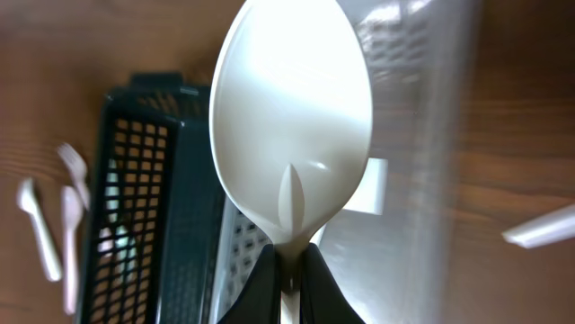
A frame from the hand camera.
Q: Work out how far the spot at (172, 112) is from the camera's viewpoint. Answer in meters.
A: Around 0.265 meters.
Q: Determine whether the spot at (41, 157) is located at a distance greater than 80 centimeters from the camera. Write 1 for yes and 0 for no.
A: 0
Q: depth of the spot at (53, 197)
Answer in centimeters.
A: 39.5 centimeters from the camera.
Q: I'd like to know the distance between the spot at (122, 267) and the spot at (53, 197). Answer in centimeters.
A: I'd say 21.8 centimeters.
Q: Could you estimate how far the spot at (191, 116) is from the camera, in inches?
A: It's 10.8 inches away.
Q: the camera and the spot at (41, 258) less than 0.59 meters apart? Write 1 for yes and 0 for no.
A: 1
